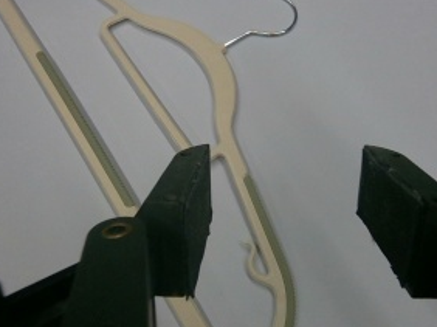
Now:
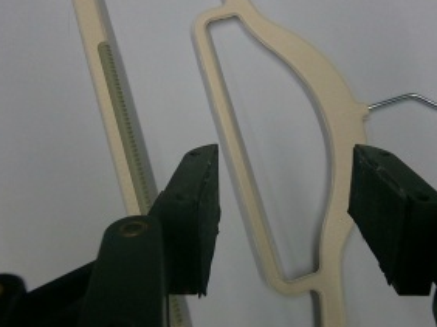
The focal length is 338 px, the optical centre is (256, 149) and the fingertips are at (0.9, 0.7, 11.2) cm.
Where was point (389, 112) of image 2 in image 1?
[240, 46]
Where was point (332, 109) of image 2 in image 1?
[202, 52]
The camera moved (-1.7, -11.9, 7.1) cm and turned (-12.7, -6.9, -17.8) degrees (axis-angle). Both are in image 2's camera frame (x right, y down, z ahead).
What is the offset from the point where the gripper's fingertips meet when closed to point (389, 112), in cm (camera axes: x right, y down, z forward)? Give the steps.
In image 1: (240, 46)
Lens distortion: small
Without the rotation = (240, 46) rotated by (12.7, 6.9, 17.8) degrees = (329, -37)
Shift in y = -37 - 112 = -149 px
Pixels from centre = -37 - 149 = -186 px
Depth = (focal length * move down - pixels from centre * move ahead) / shift = (338 * (-11.9) - (-186) * 7.1) / (-149) = (-4022.2 - (-1320.6)) / (-149) = -2701.6 / (-149) = 18.1 cm
Right of the camera = (x - centre x) * depth / focal length = (389 - 256) * 18.1 / 338 = 7.1 cm
Down from the camera = (y - centre y) * depth / focal length = (112 - 149) * 18.1 / 338 = -2.0 cm
Offset = (right, down, depth) - fingertips = (7.1, -2.0, 18.1) - (0.9, 0.7, 11.2) = (6.2, -2.7, 6.9) cm
Between the fingers? no
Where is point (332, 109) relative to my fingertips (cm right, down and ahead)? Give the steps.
In image 1: (202, 52)
Lens distortion: small
Without the rotation = (202, 52) rotated by (12.7, 6.9, 17.8) degrees = (287, -41)
Shift in y = -41 - 109 = -150 px
Pixels from centre = -41 - 149 = -190 px
Depth = (focal length * move down - pixels from centre * move ahead) / shift = (338 * (-11.9) - (-190) * 7.1) / (-150) = (-4022.2 - (-1349)) / (-150) = -2673.2 / (-150) = 17.8 cm
Right of the camera = (x - centre x) * depth / focal length = (332 - 256) * 17.8 / 338 = 4.0 cm
Down from the camera = (y - centre y) * depth / focal length = (109 - 149) * 17.8 / 338 = -2.1 cm
Offset = (right, down, depth) - fingertips = (4.0, -2.1, 17.8) - (0.9, 0.7, 11.2) = (3.1, -2.8, 6.6) cm
Between the fingers? no
